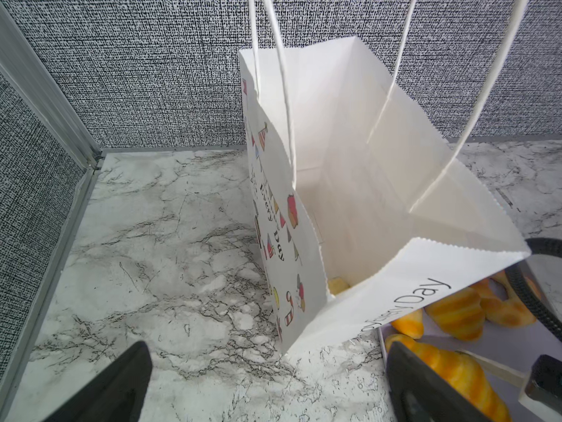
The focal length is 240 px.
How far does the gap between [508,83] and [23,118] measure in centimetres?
92.8

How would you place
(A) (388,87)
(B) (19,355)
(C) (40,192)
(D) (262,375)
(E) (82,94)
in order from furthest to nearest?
(E) (82,94), (C) (40,192), (B) (19,355), (D) (262,375), (A) (388,87)

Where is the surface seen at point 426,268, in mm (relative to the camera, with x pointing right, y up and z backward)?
(80, -30, -138)

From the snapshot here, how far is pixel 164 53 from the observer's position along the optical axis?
411 mm

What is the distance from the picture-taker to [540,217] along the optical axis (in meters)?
0.492

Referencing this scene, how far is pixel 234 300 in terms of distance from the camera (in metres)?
0.362

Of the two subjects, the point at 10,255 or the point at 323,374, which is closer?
the point at 323,374

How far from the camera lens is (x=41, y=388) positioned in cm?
28.5

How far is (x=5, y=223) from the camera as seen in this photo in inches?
13.66

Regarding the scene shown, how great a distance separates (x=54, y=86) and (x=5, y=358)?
0.426 metres

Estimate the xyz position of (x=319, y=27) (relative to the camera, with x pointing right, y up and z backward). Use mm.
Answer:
(63, 286, -416)

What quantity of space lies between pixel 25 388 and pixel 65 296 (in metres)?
0.109

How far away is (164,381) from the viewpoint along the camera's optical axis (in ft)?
0.990

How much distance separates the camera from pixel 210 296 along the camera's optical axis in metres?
0.362

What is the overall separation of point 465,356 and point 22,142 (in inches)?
28.67

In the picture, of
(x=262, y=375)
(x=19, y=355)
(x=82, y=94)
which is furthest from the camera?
(x=82, y=94)

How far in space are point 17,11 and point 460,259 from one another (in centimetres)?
59.7

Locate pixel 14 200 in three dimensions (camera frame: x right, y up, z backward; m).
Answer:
(-0.433, 0.015, -0.363)

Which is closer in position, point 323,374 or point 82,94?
point 323,374

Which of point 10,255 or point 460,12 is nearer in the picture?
point 10,255

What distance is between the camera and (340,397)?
311 millimetres

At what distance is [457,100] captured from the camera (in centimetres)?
55.5

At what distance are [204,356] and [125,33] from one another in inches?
18.88
